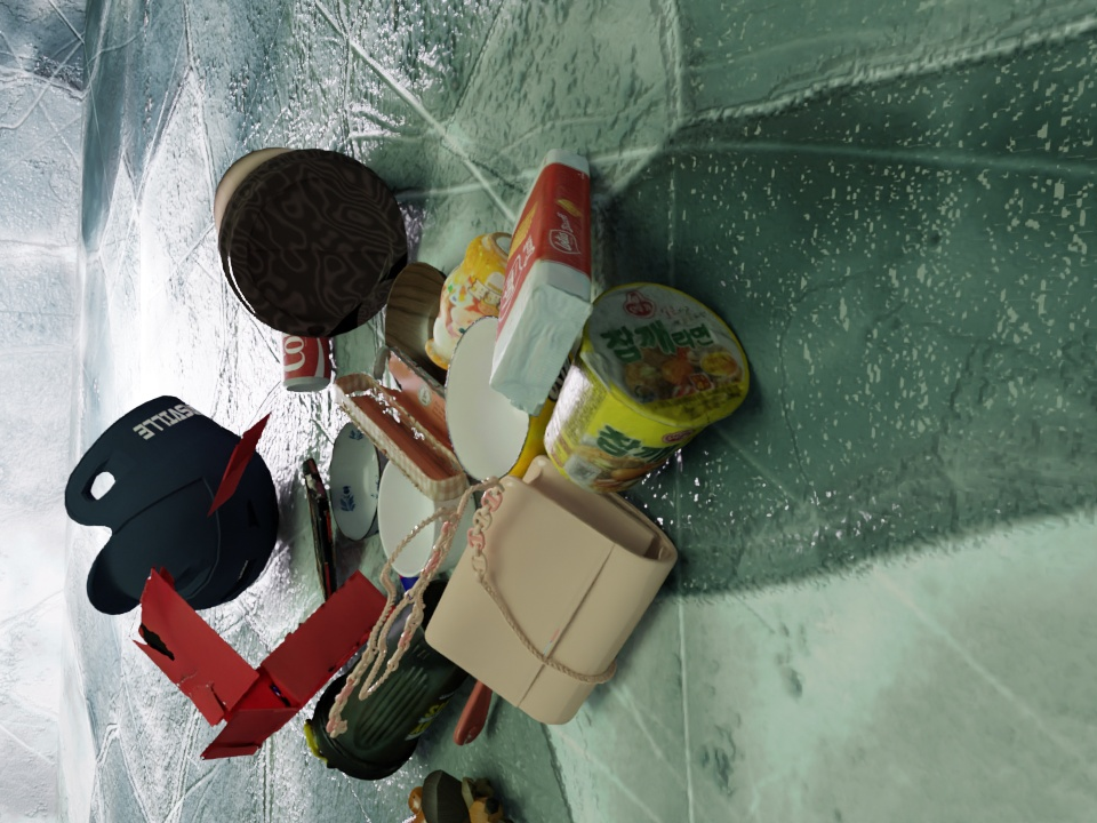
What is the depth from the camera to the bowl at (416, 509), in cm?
87.1
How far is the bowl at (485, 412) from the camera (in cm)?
73.6
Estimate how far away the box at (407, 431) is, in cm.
84.7
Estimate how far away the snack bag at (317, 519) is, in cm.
106.8
